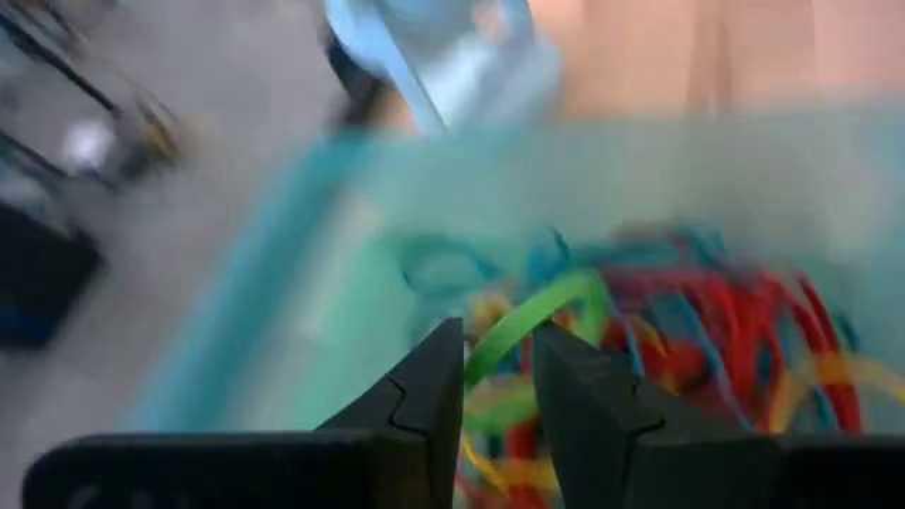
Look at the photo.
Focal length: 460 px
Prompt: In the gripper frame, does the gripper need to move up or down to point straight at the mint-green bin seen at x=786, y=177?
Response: up

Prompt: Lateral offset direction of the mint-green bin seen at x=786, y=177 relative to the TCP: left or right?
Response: right

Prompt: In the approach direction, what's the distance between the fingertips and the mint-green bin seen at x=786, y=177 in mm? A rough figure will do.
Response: 103

